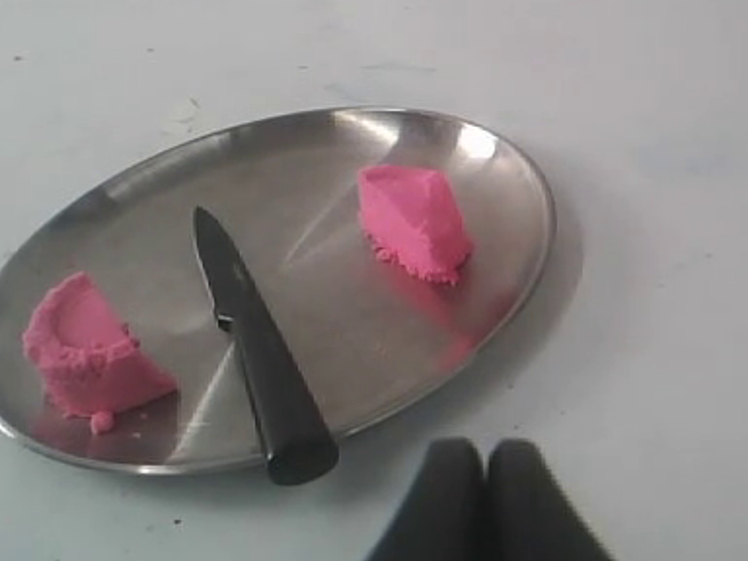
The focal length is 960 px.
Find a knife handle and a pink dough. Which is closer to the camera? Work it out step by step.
Knife handle: pixel (300, 448), depth ≈ 31.7 cm
Pink dough: pixel (410, 211), depth ≈ 42.2 cm
Compare the depths: 31.7 < 42.2
Closer: knife handle
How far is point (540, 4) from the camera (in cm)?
65.9
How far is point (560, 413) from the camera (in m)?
0.348
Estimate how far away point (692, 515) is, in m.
0.303
